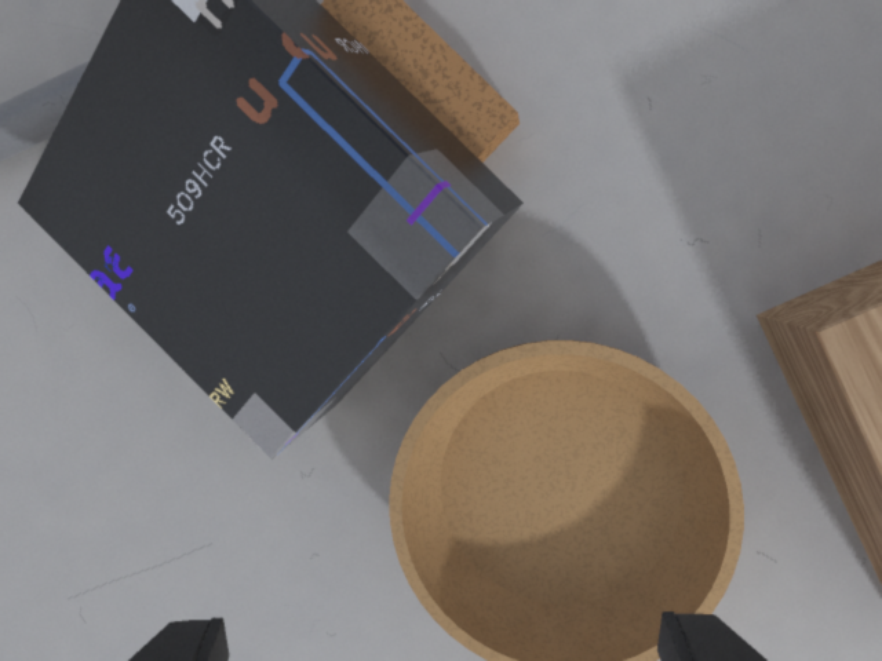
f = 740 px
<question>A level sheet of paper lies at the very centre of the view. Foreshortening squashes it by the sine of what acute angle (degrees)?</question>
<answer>80°.</answer>
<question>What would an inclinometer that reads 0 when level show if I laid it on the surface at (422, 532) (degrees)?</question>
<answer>71°.</answer>
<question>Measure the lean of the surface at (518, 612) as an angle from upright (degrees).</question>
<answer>30°.</answer>
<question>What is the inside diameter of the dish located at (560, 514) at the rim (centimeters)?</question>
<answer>7.6 centimetres.</answer>
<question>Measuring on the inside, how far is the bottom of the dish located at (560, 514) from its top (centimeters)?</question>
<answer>2.0 centimetres.</answer>
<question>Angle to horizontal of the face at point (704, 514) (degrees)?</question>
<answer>66°.</answer>
